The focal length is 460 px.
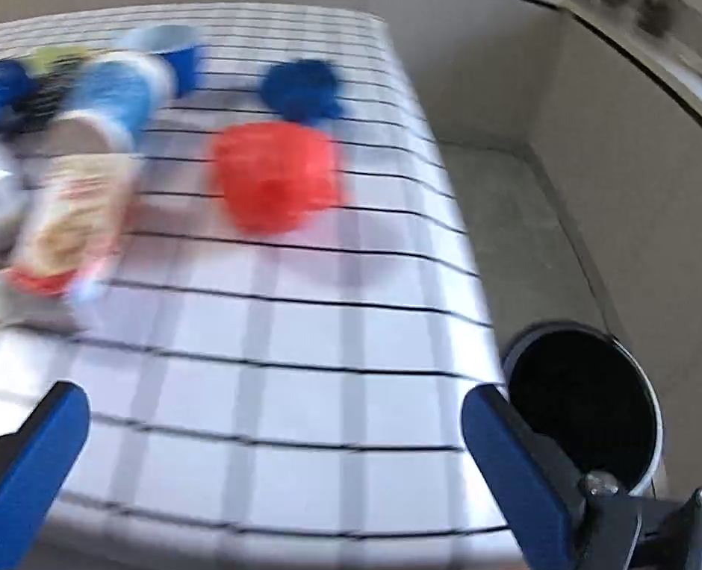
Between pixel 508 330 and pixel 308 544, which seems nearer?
pixel 308 544

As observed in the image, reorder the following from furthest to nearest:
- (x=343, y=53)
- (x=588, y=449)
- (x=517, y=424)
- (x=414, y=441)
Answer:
(x=588, y=449) > (x=343, y=53) > (x=414, y=441) > (x=517, y=424)

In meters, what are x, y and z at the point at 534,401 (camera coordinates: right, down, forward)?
(0.260, 0.161, 0.589)

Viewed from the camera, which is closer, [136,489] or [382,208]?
[136,489]

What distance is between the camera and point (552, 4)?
145.4cm

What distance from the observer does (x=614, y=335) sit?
1.353 meters

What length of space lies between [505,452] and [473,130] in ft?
6.644

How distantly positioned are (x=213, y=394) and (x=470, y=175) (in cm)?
181.8

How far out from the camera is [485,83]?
5.673 ft

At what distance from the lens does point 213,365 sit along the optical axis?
191 millimetres

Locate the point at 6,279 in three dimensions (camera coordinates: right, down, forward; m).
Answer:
(-0.150, 0.000, 0.160)

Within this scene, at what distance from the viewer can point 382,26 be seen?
0.554m

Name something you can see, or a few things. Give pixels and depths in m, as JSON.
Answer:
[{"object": "bin", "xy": [582, 412], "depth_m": 0.557}, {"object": "checked counter", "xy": [255, 367], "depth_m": 0.195}, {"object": "red crumpled bag", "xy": [276, 174], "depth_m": 0.206}, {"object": "long wrapper", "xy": [76, 215], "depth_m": 0.195}, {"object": "blue wad", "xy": [302, 87], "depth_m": 0.289}, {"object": "blue cup", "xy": [172, 51], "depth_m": 0.306}]

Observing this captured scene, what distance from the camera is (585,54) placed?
1406 mm

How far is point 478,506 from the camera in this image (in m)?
0.169

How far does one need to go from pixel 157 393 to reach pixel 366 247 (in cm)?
13.6

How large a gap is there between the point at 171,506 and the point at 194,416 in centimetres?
4.0

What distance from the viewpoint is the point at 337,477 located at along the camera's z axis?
0.554 feet
